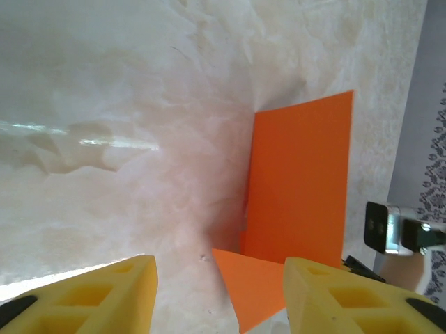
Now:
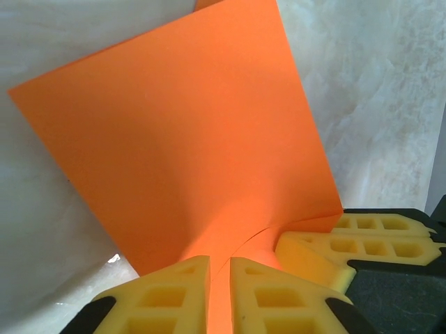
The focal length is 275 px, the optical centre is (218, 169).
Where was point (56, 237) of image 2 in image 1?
[219, 181]
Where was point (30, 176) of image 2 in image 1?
[219, 155]
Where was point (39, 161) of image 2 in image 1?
[223, 150]
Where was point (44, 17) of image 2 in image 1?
[236, 103]
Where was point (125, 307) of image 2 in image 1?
on the gripper
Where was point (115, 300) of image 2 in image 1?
on the gripper
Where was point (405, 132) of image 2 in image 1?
[363, 184]
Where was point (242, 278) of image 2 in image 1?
on the gripper
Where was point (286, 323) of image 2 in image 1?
on the gripper
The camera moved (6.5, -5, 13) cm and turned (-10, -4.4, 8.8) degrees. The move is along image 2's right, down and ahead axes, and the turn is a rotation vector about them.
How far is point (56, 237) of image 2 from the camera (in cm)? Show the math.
Match in image 1: (219, 181)
Lens distortion: small
Corrected for the turn = (219, 181) rotated by (10, 4.4, -8.8) degrees = (238, 131)
Shift in x = 238 - 56 = 182 px
Pixels from centre = 238 - 218 = 20 px
Depth = (focal length * move right - pixels from centre * move ahead) / shift = (275 * 6.5 - 20 * 13) / 182 = (1787.5 - 260) / 182 = 1527.5 / 182 = 8.4 cm
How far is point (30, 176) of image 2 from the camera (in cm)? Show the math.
Match in image 1: (219, 155)
Lens distortion: small
Corrected for the turn = (219, 155) rotated by (10, 4.4, -8.8) degrees = (234, 104)
Shift in x = 234 - 30 = 204 px
Pixels from centre = 234 - 218 = 16 px
Depth = (focal length * move right - pixels from centre * move ahead) / shift = (275 * 6.5 - 16 * 13) / 204 = (1787.5 - 208) / 204 = 1579.5 / 204 = 7.7 cm
